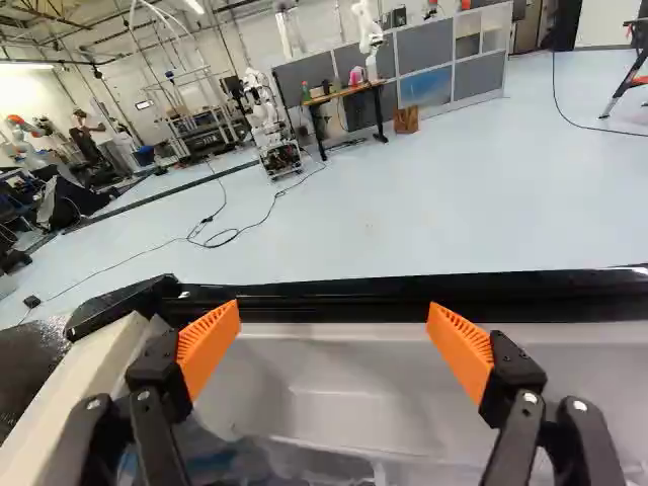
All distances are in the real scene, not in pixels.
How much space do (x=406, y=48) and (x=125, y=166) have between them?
6.504 m

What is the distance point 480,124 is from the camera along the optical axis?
3.045 m

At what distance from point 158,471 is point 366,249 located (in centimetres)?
156.9

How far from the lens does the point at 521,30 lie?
6.260 metres

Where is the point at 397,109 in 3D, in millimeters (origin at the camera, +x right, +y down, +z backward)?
(914, -2072, -3481)

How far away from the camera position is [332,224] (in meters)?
1.978

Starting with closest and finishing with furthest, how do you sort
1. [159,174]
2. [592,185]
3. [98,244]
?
[592,185] < [98,244] < [159,174]

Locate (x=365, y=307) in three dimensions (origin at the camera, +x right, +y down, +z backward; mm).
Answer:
(26, 47, -208)

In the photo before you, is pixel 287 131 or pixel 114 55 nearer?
pixel 287 131

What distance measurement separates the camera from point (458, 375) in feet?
0.456

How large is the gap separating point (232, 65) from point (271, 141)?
17.664ft

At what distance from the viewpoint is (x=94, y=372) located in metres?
0.178

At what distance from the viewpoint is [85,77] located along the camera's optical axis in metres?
5.652

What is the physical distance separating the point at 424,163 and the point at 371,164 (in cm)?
62.5

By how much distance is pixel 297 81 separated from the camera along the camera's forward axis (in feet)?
10.440

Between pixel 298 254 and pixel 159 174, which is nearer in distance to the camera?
pixel 298 254

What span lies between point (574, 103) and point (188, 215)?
16.018ft

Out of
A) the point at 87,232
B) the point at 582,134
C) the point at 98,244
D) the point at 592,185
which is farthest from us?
the point at 87,232

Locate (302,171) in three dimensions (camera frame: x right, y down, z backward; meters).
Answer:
(-0.431, -1.099, -3.262)

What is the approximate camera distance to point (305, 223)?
6.900 feet

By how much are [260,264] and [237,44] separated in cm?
740.0

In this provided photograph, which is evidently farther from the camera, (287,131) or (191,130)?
(191,130)

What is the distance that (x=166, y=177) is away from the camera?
4941mm
